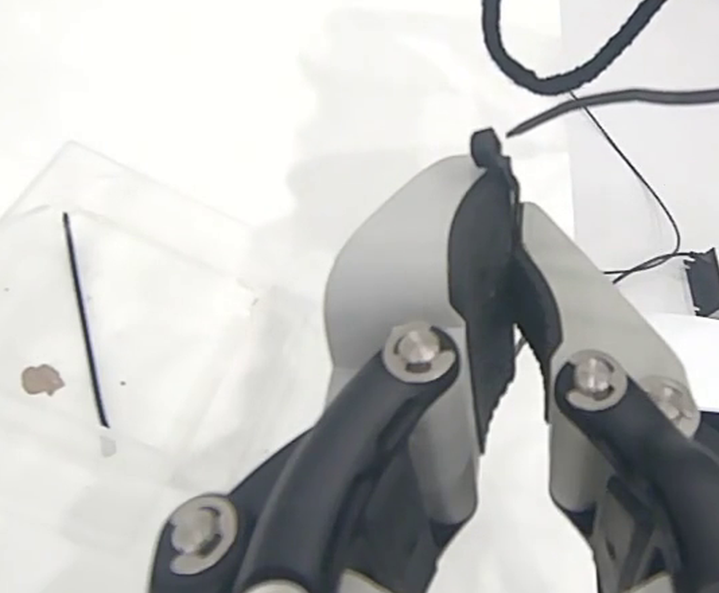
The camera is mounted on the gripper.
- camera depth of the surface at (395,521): 0.090 meters
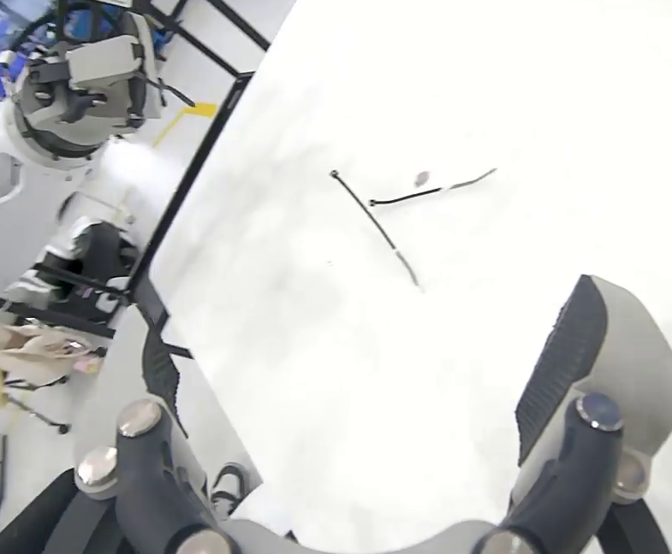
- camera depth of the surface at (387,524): 0.216 meters
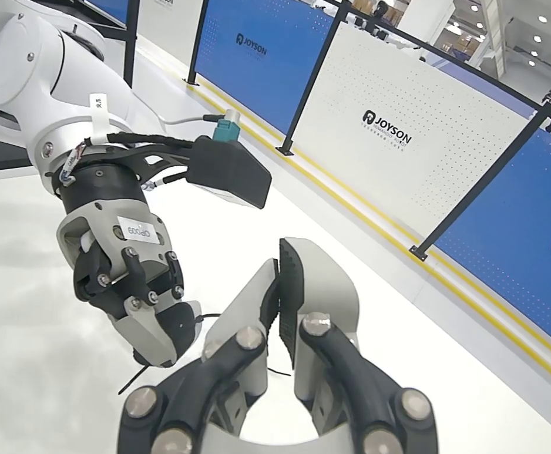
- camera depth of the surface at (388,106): 1.763 meters
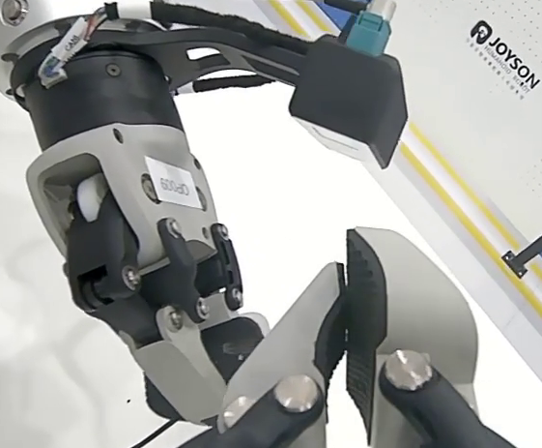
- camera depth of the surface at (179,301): 0.181 meters
